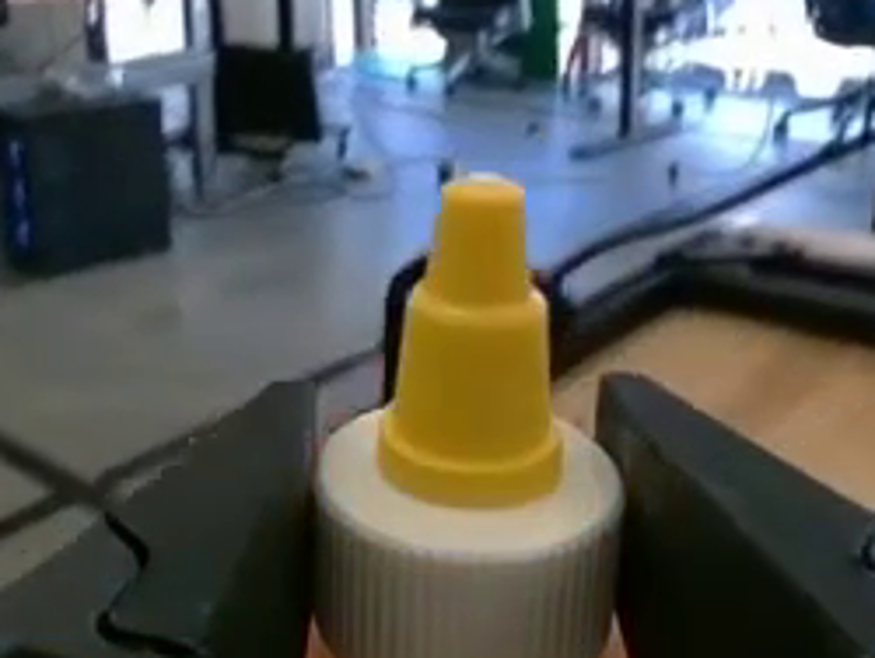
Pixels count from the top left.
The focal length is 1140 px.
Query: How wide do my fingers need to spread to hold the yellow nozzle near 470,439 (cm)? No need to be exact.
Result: 1 cm
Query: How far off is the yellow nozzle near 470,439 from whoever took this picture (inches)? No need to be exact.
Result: 3 in
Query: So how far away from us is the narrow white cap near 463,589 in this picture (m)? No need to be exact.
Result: 0.08 m
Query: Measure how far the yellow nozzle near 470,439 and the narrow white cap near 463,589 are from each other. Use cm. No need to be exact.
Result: 1 cm
